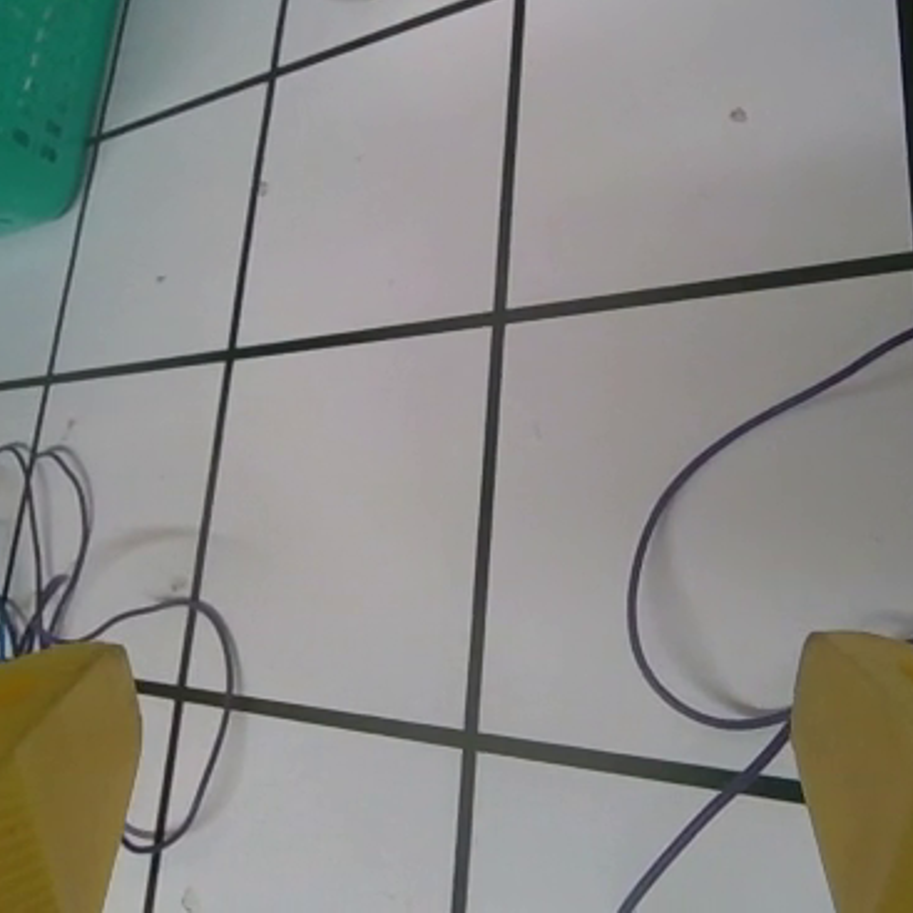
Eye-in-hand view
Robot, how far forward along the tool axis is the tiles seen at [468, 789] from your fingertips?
Roughly 8.0 cm ahead of the tips.
